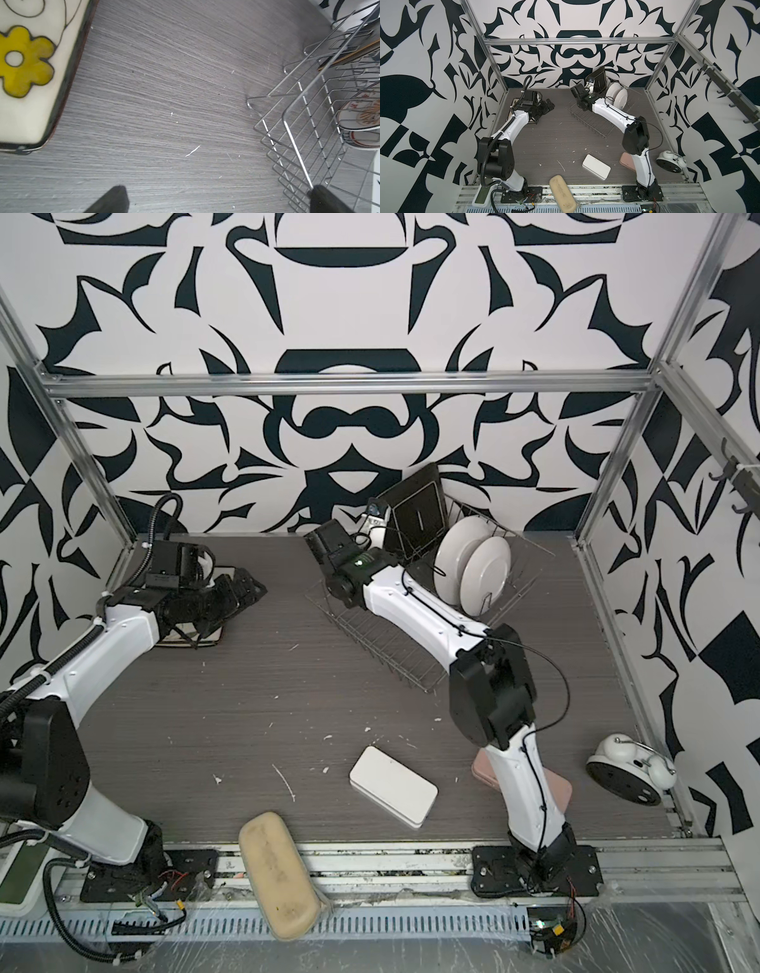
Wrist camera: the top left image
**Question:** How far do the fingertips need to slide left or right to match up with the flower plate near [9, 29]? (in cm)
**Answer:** Taken left-right from the claw, the flower plate near [9, 29] is located 16cm to the left.

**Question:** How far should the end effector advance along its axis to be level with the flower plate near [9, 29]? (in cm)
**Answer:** Along the gripper's pointing direction, the flower plate near [9, 29] lies ahead of the fingertips by 9cm.

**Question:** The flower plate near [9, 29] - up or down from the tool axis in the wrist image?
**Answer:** To point straight at the flower plate near [9, 29], the robot's hand shifts in its camera picture up.

